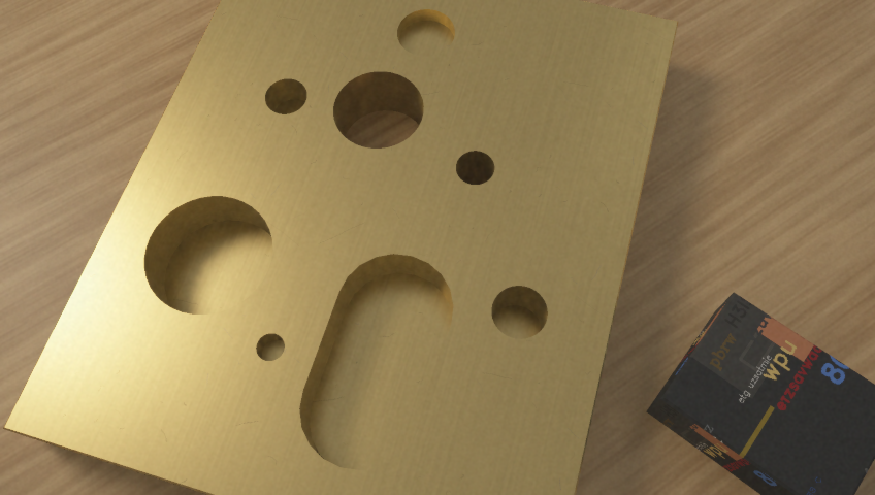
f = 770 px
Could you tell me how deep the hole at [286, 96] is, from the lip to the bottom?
13 mm
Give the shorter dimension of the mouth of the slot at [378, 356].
36 mm
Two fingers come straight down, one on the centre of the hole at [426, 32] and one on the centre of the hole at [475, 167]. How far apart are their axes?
58 mm
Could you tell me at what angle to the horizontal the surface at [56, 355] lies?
0 degrees
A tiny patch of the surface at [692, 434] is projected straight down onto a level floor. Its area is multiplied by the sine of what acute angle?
0 degrees
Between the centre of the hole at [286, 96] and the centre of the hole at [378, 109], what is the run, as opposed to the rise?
33 mm
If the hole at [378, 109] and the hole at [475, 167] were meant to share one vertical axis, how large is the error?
41 mm
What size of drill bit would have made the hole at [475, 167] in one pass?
13 mm
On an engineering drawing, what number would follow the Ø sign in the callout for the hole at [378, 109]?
32 mm
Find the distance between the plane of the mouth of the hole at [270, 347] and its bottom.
7 mm
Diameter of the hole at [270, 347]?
9 mm
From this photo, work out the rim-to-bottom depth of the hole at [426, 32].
6 mm
